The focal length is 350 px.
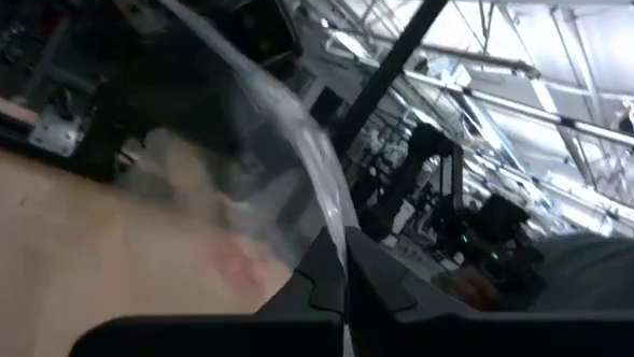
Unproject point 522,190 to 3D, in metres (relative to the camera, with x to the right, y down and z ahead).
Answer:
(2.945, 0.178, 4.996)

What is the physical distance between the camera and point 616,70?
3517 millimetres

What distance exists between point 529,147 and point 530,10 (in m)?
2.033

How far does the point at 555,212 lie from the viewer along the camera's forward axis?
489.9 centimetres

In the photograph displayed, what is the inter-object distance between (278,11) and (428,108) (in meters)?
5.006

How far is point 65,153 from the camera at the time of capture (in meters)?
0.480

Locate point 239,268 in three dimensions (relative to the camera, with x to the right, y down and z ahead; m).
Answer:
(-0.123, 0.142, 0.547)

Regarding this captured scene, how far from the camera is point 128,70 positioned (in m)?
0.178

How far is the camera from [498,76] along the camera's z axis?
429.6cm

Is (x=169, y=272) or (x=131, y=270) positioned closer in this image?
(x=131, y=270)

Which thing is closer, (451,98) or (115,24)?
(115,24)

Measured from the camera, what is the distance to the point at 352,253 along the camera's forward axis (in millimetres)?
86

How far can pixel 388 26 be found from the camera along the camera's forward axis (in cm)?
436.9

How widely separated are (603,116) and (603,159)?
715 mm

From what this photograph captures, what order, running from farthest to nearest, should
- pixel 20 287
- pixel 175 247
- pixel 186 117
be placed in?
pixel 175 247, pixel 20 287, pixel 186 117

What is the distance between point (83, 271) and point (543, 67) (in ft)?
15.565

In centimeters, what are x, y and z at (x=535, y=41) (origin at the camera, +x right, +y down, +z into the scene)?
(235.6, -148.0, 376.4)

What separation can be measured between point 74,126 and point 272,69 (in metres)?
0.429

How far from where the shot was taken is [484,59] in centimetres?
416.8

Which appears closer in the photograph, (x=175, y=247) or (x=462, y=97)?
(x=175, y=247)

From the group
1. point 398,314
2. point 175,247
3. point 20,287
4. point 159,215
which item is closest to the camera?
point 398,314

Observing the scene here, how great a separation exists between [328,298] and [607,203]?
18.893 feet

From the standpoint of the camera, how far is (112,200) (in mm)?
493
